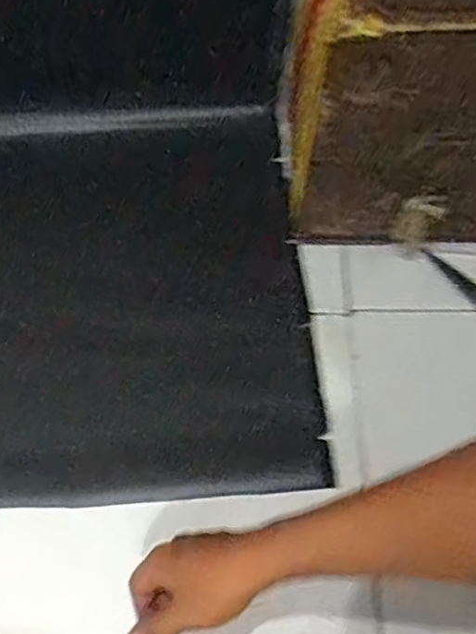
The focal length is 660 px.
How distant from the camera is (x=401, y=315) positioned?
0.761 meters

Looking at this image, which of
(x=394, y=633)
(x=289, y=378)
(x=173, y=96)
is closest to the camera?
(x=394, y=633)

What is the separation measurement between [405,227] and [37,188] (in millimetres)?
416

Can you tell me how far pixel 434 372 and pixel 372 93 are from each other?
27.0 centimetres

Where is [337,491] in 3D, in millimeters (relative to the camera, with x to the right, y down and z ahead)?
(94, 167, 628)

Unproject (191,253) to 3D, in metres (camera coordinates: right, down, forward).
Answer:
(-0.054, -0.064, 0.750)

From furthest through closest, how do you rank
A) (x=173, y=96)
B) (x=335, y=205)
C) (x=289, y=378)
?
(x=173, y=96) → (x=335, y=205) → (x=289, y=378)

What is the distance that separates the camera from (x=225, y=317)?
724mm

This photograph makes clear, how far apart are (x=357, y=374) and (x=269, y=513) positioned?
189 millimetres

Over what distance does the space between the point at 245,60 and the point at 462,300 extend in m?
0.376

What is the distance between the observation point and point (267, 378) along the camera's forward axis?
0.694m

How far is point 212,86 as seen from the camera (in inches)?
35.86

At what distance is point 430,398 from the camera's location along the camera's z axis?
70.6 cm

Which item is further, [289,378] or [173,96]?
[173,96]

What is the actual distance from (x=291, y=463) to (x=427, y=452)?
0.430 ft

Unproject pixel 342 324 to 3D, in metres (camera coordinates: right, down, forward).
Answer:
(0.108, 0.014, 0.752)

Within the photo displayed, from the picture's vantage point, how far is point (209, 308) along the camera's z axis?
0.724m

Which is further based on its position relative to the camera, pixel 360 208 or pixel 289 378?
pixel 360 208

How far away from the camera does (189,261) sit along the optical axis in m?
0.742

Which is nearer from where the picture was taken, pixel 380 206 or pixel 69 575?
pixel 69 575

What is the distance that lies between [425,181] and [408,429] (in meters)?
0.260

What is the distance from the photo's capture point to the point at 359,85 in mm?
680

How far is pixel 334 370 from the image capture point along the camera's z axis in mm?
716
